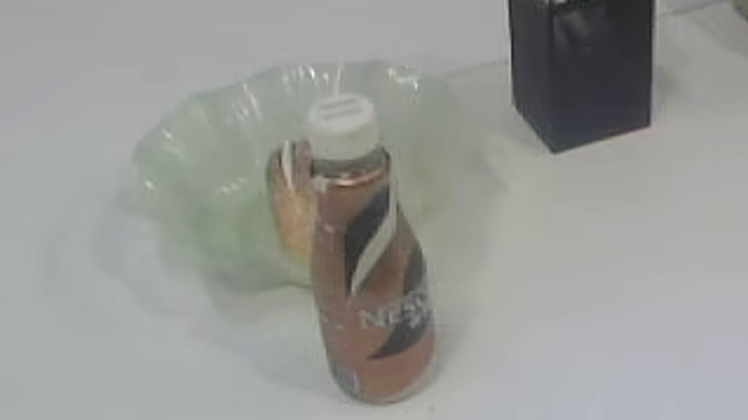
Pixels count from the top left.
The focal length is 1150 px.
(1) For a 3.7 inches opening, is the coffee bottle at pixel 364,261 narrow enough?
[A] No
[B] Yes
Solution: B
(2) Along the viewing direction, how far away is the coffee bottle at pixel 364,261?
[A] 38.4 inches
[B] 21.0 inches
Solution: B
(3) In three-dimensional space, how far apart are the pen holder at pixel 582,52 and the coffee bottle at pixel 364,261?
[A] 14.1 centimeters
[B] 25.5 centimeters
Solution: B
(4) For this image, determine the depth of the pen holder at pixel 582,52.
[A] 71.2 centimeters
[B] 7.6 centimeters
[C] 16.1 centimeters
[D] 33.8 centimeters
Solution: A
